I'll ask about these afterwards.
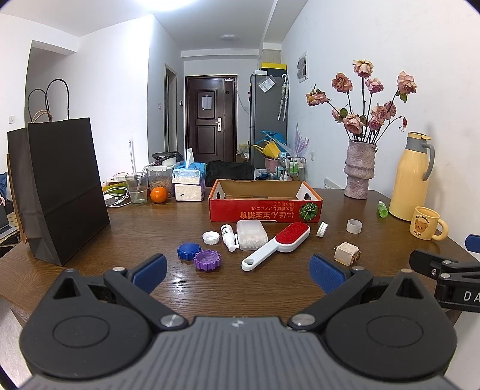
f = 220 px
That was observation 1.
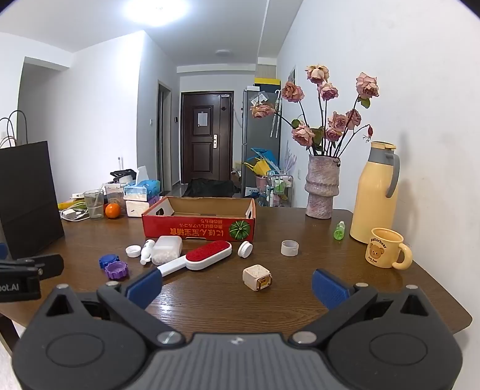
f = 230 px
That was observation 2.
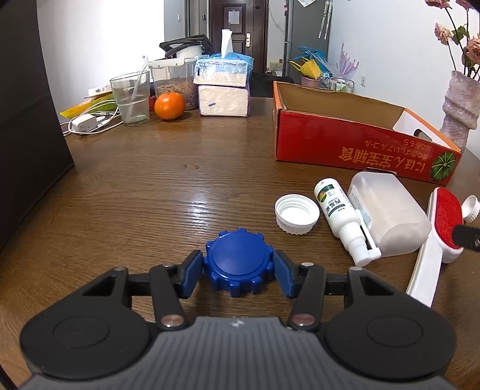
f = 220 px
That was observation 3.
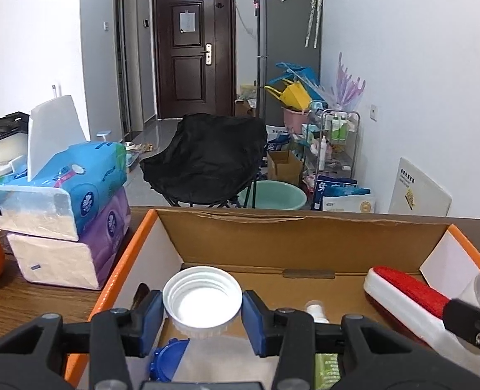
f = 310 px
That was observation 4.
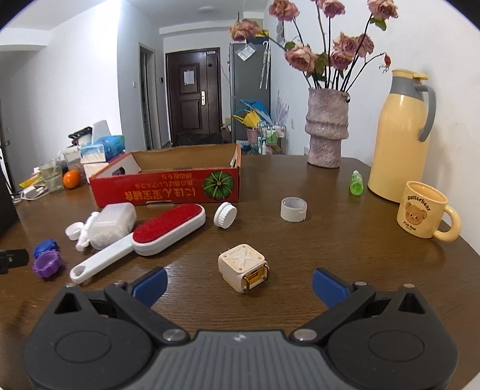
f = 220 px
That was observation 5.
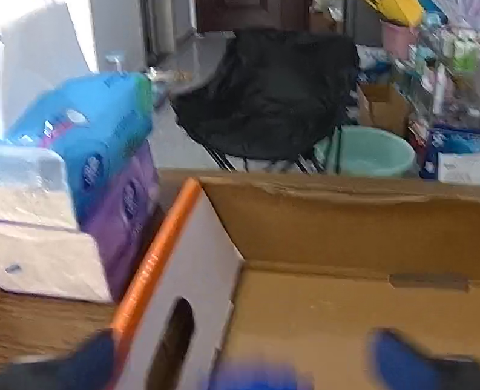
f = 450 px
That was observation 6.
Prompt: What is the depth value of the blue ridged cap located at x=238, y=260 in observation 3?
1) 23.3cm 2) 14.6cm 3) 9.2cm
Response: 2) 14.6cm

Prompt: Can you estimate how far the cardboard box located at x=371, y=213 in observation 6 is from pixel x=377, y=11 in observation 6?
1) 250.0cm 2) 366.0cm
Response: 1) 250.0cm

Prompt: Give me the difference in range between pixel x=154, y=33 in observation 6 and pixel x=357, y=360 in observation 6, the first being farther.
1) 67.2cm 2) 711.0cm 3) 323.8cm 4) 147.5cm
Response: 3) 323.8cm

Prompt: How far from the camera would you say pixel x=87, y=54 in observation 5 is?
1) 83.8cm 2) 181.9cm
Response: 2) 181.9cm

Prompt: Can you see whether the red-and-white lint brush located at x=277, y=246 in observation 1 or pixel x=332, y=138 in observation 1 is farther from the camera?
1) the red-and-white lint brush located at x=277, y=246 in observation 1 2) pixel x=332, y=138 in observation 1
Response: 2) pixel x=332, y=138 in observation 1

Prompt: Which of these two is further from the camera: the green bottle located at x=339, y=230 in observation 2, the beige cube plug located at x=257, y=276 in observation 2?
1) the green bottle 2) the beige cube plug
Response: 1) the green bottle

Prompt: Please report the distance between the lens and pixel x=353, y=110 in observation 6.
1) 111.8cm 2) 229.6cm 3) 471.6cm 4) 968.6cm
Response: 2) 229.6cm

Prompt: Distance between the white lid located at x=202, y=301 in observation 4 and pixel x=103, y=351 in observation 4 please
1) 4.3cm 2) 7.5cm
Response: 2) 7.5cm

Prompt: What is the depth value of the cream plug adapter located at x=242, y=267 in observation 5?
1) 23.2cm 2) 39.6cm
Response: 1) 23.2cm

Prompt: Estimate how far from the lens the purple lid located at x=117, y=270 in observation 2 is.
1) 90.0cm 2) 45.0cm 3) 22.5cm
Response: 2) 45.0cm

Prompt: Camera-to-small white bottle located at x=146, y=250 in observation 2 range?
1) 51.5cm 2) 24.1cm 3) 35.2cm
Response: 1) 51.5cm

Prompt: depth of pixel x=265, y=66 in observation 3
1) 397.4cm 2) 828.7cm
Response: 1) 397.4cm

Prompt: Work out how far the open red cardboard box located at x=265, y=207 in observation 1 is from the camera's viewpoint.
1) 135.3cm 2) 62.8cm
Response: 2) 62.8cm

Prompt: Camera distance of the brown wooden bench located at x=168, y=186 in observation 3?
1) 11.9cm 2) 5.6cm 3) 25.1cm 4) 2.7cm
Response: 3) 25.1cm

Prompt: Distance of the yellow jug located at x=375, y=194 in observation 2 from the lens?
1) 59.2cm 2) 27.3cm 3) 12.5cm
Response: 1) 59.2cm

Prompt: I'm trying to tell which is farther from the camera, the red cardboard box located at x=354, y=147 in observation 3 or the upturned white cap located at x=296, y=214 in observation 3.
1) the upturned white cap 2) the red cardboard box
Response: 2) the red cardboard box

